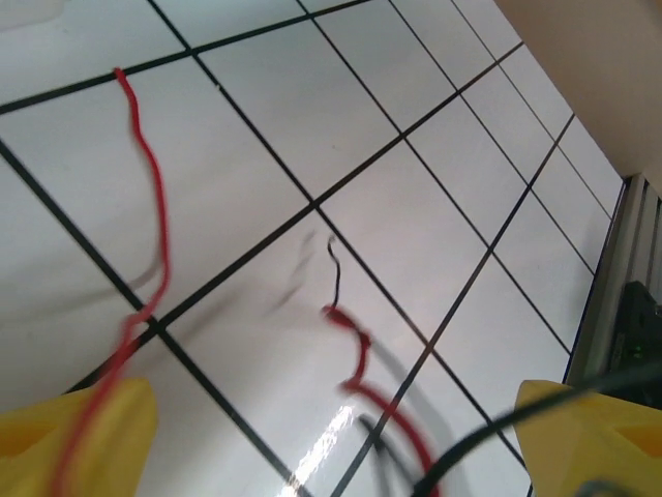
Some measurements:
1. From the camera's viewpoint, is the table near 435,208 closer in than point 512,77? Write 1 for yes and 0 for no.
1
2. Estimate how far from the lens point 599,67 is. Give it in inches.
18.9 inches.
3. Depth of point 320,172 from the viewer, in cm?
22.6 centimetres.
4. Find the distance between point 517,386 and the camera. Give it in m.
0.252 metres.
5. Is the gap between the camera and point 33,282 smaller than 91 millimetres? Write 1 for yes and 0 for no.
0
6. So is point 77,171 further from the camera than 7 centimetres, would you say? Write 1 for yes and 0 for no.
1
